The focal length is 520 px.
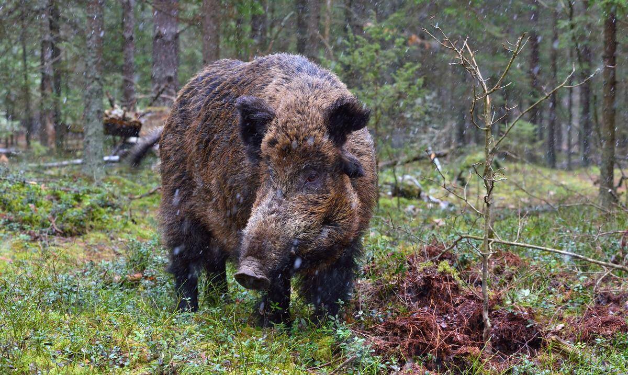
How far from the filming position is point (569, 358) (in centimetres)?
386

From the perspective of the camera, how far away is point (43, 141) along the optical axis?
22.4 meters

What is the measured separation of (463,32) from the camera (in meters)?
17.1

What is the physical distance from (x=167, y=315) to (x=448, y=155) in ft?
42.5

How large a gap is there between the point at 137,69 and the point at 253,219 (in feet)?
74.0

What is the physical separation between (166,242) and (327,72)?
2.45 meters

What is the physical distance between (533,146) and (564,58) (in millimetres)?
4563

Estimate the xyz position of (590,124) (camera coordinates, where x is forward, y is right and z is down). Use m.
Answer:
(25.56, 13.48, -3.06)

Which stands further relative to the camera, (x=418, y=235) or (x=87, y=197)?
(x=87, y=197)

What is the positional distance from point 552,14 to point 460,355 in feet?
67.3

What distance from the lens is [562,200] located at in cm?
1019

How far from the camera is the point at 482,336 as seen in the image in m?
4.21

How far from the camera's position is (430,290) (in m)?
4.69

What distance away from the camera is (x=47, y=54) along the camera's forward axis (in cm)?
1797

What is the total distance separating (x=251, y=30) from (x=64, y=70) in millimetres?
6361

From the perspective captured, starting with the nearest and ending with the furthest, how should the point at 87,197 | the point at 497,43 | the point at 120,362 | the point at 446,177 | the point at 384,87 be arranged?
the point at 120,362, the point at 87,197, the point at 384,87, the point at 446,177, the point at 497,43

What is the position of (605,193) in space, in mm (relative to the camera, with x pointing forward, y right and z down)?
(9008, 5011, 99)

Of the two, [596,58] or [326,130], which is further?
[596,58]

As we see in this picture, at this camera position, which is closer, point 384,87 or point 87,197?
point 87,197

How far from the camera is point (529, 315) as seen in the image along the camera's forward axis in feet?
14.2

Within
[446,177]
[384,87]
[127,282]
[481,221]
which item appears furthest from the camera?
[446,177]

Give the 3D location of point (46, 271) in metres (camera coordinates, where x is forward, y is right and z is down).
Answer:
(5.33, -2.71, 0.86)

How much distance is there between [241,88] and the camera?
524 centimetres
